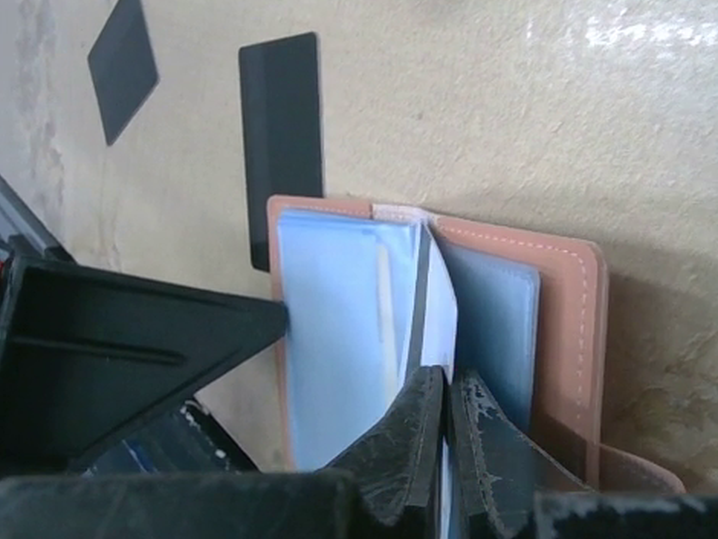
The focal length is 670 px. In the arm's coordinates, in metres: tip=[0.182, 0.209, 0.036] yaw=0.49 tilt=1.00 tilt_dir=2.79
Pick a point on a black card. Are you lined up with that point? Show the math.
Black card: at (124, 71)
Going straight down, the gripper lands at: (533, 363)
Error right in the image ≈ -0.263 m
Error up in the image ≈ 0.103 m
Image right, in the arm's axes = (cos(yaw), sin(yaw)) = (cos(0.49), sin(0.49)) = (0.882, 0.471)
Image up, in the arm's axes = (-sin(yaw), cos(yaw)) = (-0.471, 0.882)
Move = error right × image right + error up × image up = -0.263 × (0.882, 0.471) + 0.103 × (-0.471, 0.882) = (-0.280, -0.033) m
New position = tip + move = (0.182, 0.209) + (-0.280, -0.033) = (-0.098, 0.176) m
Length of the move = √((-0.280)² + (-0.033)²) = 0.282 m
Lined up (within 0.02 m)? 0.282 ≥ 0.02, so no
